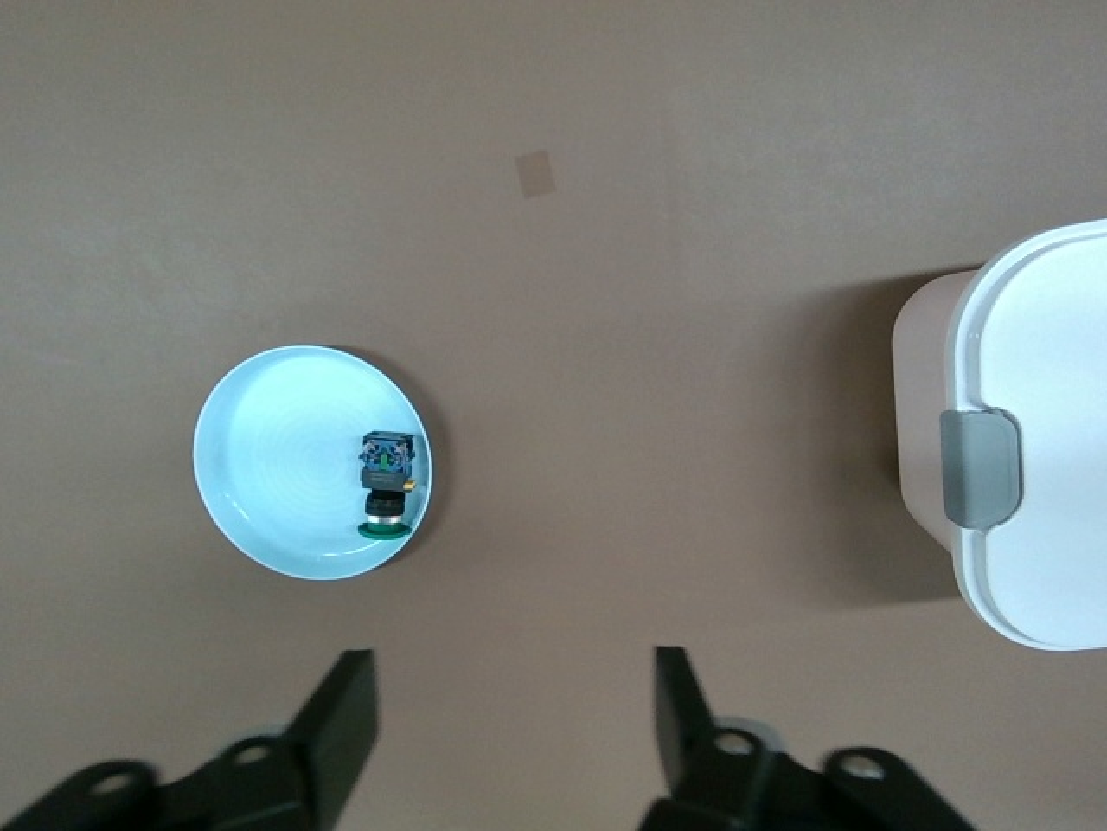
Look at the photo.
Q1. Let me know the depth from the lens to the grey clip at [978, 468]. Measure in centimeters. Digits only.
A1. 35.8

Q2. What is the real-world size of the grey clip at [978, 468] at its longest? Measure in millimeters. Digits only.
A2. 67

